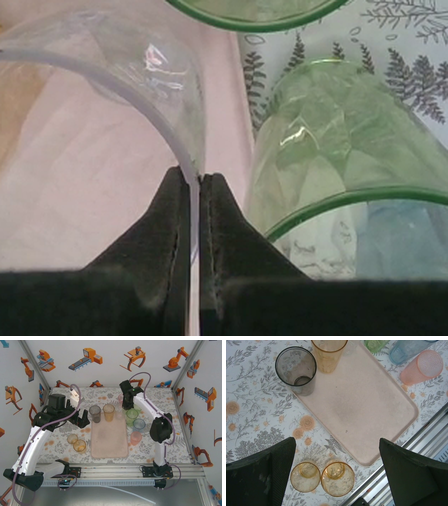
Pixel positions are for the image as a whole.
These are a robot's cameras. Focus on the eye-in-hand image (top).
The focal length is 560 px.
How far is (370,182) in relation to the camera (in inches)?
5.59

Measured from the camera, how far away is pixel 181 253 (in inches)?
3.61

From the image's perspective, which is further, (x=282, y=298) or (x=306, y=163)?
(x=306, y=163)

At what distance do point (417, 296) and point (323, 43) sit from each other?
0.235m

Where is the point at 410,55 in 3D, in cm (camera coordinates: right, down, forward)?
(8.7, -5.3, 26.0)

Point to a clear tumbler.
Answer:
(34, 130)

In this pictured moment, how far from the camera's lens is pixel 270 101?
27.0cm

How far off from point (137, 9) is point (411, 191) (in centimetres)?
15.2

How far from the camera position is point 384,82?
10.51 inches

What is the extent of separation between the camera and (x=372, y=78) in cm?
25.0

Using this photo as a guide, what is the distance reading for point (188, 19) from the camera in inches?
9.94

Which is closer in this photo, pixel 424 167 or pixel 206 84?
pixel 424 167

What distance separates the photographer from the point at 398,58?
26.1 cm

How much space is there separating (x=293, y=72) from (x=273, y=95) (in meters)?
0.015

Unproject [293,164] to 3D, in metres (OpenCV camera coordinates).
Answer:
(0.021, -0.001, 0.173)

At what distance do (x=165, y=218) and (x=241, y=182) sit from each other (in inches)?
7.37

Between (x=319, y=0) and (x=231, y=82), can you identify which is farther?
(x=231, y=82)

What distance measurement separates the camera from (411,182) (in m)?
0.141
